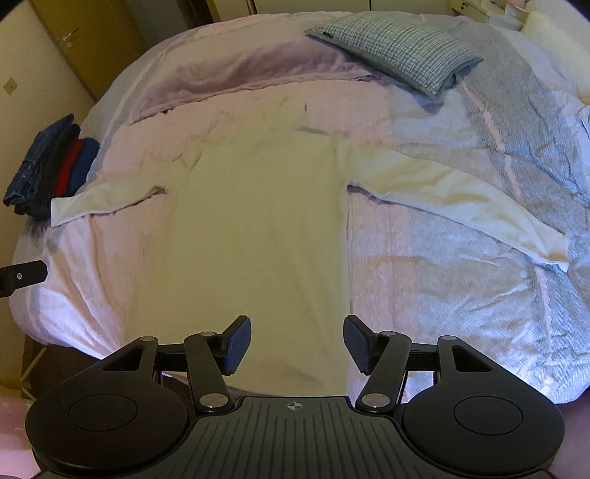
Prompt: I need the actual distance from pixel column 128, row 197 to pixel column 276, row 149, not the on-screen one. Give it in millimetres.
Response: 361 millimetres

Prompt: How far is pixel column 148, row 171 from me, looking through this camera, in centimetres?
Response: 59.3 centimetres

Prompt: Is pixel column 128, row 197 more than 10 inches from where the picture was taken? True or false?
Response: true

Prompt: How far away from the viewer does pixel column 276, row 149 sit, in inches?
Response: 21.3 inches

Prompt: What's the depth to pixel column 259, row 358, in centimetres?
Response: 35.7 centimetres

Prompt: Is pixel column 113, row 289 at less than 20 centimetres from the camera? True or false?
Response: false

